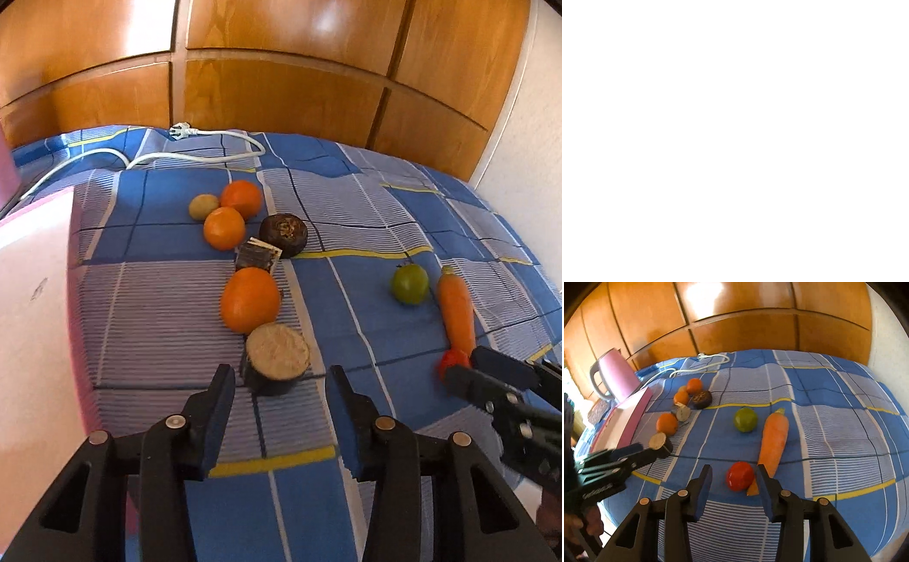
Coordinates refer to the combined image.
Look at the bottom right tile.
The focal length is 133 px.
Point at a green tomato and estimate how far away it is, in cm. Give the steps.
Position in the image: (745, 419)
Opposite edges: (737, 410), (753, 429)
Apparent size = sqrt((753 - 737)**2 + (429 - 410)**2) = 25 px
Physical size ~ 3.3 cm
Distance = focal length * physical size / apparent size = 133 * 3.3 / 25 = 17.6 cm
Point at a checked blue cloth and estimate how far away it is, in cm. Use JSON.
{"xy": [833, 433], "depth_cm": 14.7}
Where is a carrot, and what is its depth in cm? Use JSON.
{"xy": [773, 439], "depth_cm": 13.5}
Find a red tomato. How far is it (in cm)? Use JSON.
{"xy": [740, 475], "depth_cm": 12.2}
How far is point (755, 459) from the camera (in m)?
0.150
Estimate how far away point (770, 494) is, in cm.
7.6
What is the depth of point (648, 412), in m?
0.282
